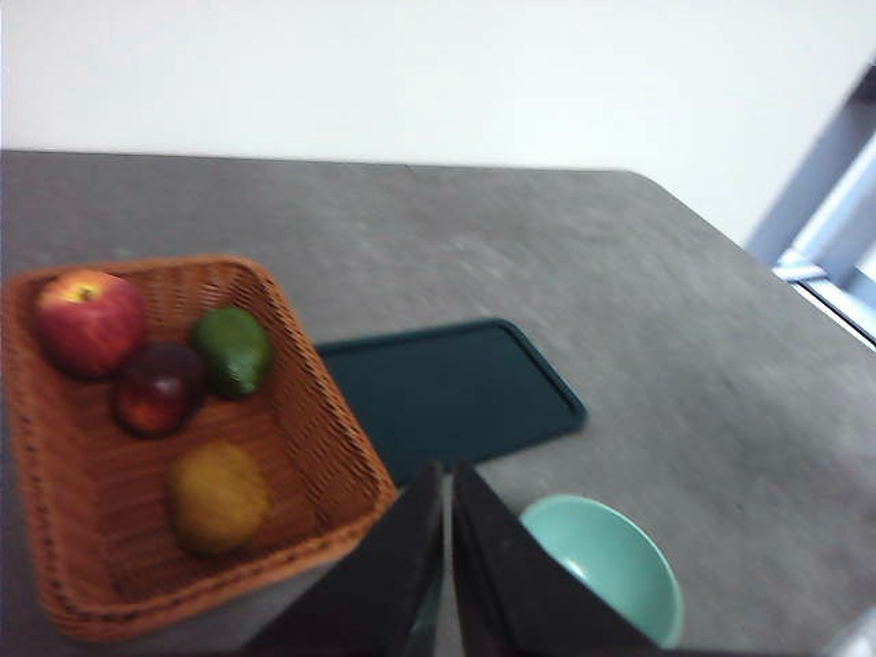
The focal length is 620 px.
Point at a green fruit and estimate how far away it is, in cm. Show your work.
Position in the image: (233, 342)
Edges: (217, 309), (251, 393)
Size in pixels = sqrt((251 - 217)^2 + (393 - 309)^2) = 91 px
Actual size ≈ 7.2 cm
Depth = focal length * actual size / size in pixels = 620 * 7.2 / 91 = 49.1 cm
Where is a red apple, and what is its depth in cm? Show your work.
Position in the image: (89, 311)
Edges: (91, 270), (91, 377)
Size in pixels = 377 - 270 = 107 px
Actual size ≈ 7.7 cm
Depth = focal length * actual size / size in pixels = 620 * 7.7 / 107 = 44.6 cm
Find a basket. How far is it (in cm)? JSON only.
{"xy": [117, 578], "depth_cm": 36.6}
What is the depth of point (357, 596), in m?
0.077
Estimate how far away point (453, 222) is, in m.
0.849
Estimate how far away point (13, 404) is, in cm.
37.3
